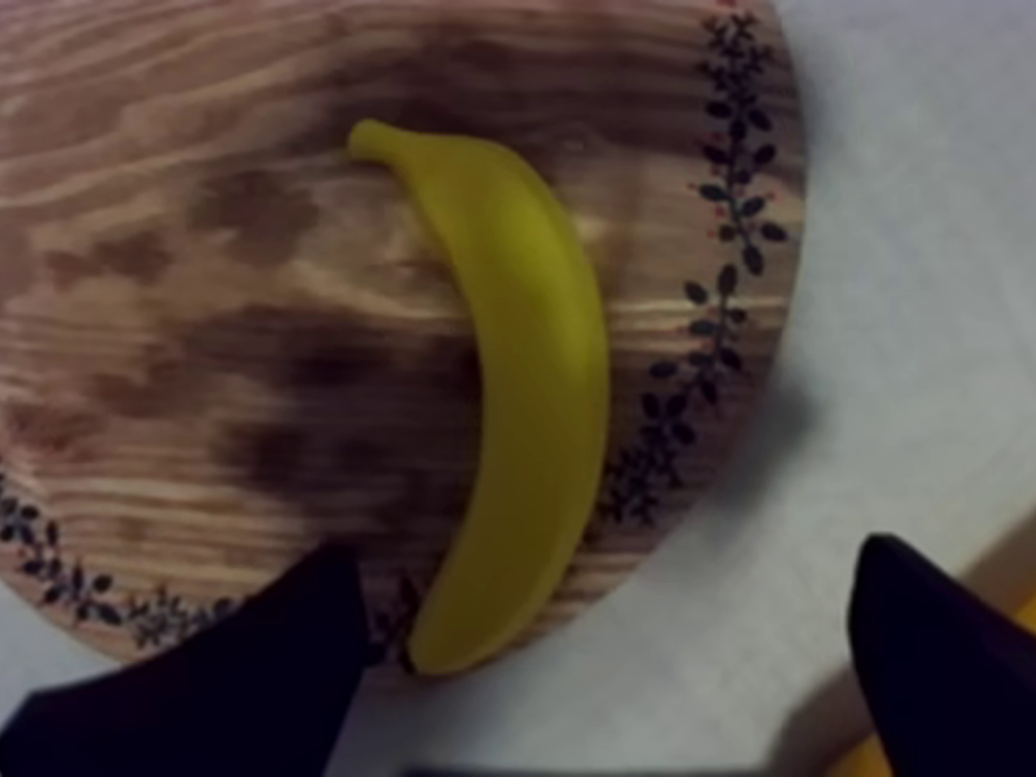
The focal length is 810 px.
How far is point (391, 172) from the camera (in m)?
0.21
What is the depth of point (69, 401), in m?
0.19
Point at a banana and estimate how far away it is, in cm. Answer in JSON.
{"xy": [489, 205], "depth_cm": 18.4}
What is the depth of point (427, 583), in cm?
21.3
